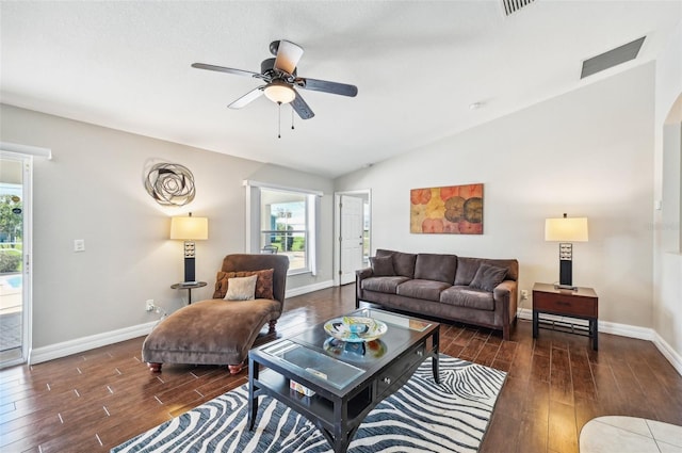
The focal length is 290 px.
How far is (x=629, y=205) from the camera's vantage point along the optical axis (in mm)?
3379

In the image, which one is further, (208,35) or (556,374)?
(556,374)

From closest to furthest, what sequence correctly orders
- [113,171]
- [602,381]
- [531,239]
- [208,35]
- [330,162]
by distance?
[208,35] < [602,381] < [113,171] < [531,239] < [330,162]

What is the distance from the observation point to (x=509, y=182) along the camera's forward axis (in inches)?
164

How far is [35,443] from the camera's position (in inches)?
67.8

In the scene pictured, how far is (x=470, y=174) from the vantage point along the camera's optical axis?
4.49 m

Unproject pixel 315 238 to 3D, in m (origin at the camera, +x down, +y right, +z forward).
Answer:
(0.23, -0.49, 5.66)

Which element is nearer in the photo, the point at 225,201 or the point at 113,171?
the point at 113,171

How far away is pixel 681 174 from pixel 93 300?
607 centimetres

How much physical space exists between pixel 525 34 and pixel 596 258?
111 inches

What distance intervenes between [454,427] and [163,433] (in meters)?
1.82

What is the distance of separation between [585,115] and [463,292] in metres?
2.68

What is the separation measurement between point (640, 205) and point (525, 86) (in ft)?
6.18

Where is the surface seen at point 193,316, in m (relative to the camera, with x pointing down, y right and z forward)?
(0.85, -1.40, 2.75)

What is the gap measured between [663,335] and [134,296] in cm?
570

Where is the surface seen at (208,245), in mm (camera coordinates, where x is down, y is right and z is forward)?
(266, -1841, 4020)

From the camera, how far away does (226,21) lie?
6.17 feet

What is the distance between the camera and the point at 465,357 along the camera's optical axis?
9.37 feet

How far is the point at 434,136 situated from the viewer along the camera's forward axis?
4.66 m

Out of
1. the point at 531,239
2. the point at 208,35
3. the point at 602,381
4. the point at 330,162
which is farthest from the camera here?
the point at 330,162

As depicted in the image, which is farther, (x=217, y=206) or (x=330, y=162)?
(x=330, y=162)

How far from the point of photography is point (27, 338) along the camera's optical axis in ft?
8.86

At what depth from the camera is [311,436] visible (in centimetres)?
178
